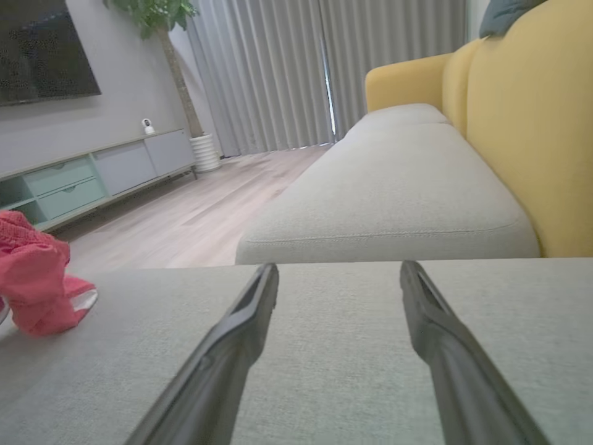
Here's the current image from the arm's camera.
Is pixel (291, 63) in excess of 2.5 metres from the lens? yes
Depth check: which is nearer the camera, pixel (504, 125) or pixel (150, 86)? Pretty sure it's pixel (504, 125).
Please determine how far apart pixel (504, 125) and pixel (150, 86) are. Roughly is fine. Roughly 3.3 metres in a straight line.
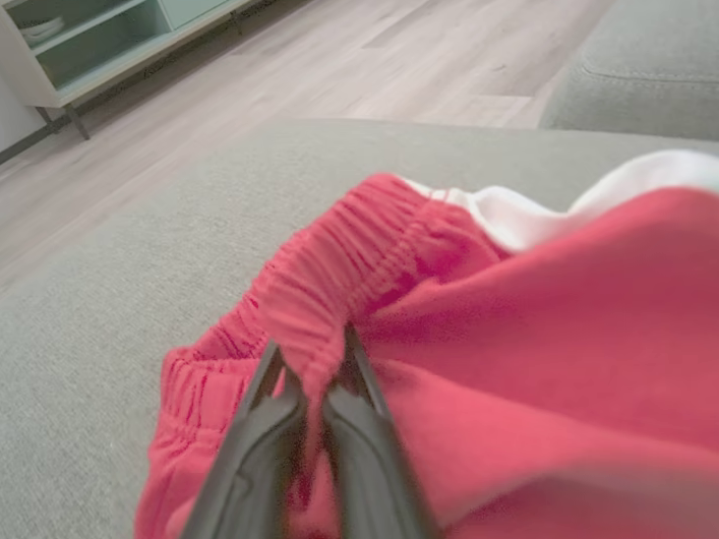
Is pixel (236, 164) in excess of 0.96 metres from the lens? no
Depth check: which is nearer the camera, pixel (662, 49) or pixel (111, 374)? Pretty sure it's pixel (111, 374).
Please determine how far apart pixel (662, 49) and pixel (59, 218) are. Roughly is fine. Roughly 1.4 metres in a straight line.
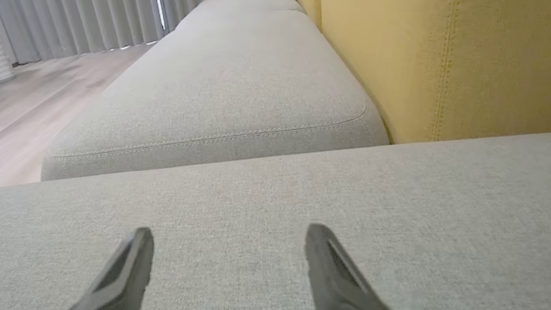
Is pixel (511, 303) in excess of 0.34 metres from the lens? no
Depth check: which is nearer the camera, pixel (437, 161) or pixel (347, 127)? Pretty sure it's pixel (437, 161).
Please determine how far apart pixel (511, 303) and pixel (347, 127) are. Roughly is fine. Roughly 0.4 metres in a straight line.
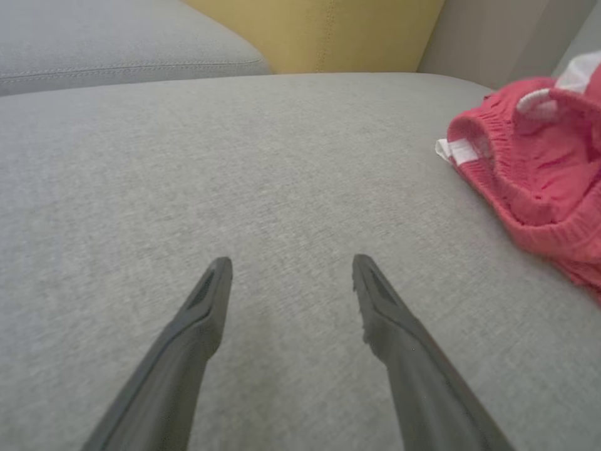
Is pixel (72, 283) in excess of 0.064 metres from the lens? yes
Depth check: which is nearer the camera, pixel (571, 381) or pixel (159, 64)? Pretty sure it's pixel (571, 381).
Please determine how far apart pixel (159, 64) and pixel (433, 188) are. Roughly is fine. Roughly 0.4 metres in a straight line.
